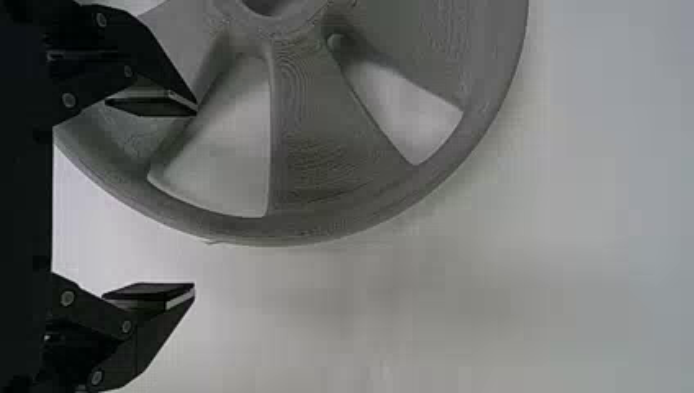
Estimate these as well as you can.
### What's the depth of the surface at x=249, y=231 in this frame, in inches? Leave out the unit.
7.6

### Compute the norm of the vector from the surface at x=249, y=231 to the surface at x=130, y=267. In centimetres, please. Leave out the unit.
10.5

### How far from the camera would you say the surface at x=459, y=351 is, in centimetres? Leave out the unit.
24.7

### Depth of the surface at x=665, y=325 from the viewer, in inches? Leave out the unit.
10.1

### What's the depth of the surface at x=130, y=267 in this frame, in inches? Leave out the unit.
9.2

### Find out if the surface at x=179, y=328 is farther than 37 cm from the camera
No.

